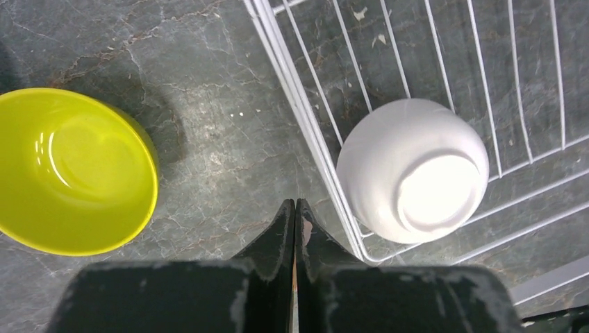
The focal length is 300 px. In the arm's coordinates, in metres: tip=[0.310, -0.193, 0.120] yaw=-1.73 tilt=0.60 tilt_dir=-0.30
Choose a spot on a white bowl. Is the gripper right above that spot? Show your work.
White bowl: at (414, 159)
Spot straight below the gripper: (283, 153)
Gap right in the picture ≈ 0.077 m
Gap up in the picture ≈ 0.013 m
Picture right, in the arm's axes = (cos(yaw), sin(yaw)) = (cos(-1.73), sin(-1.73)) = (-0.159, -0.987)
Picture up, in the arm's axes = (-sin(yaw), cos(yaw)) = (0.987, -0.159)
Move = gap right × picture right + gap up × picture up = 0.077 × (-0.159, -0.987) + 0.013 × (0.987, -0.159) = (0.001, -0.078) m
New position = tip + move = (0.310, -0.193) + (0.001, -0.078) = (0.311, -0.271) m
Length of the move = √(0.001² + (-0.078)²) = 0.078 m
Lined up (within 0.02 m)? 0.078 ≥ 0.02, so no
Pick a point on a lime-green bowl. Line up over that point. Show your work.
Lime-green bowl: at (78, 166)
Spot straight below the gripper: (283, 153)
Gap right in the picture ≈ -0.158 m
Gap up in the picture ≈ -0.002 m
Picture right, in the arm's axes = (cos(yaw), sin(yaw)) = (cos(-1.73), sin(-1.73)) = (-0.159, -0.987)
Picture up, in the arm's axes = (-sin(yaw), cos(yaw)) = (0.987, -0.159)
Move = gap right × picture right + gap up × picture up = -0.158 × (-0.159, -0.987) + (-0.002) × (0.987, -0.159) = (0.023, 0.156) m
New position = tip + move = (0.310, -0.193) + (0.023, 0.156) = (0.333, -0.037) m
Length of the move = √(0.023² + 0.156²) = 0.158 m
Lined up before moving (within 0.02 m)? 0.158 ≥ 0.02, so no
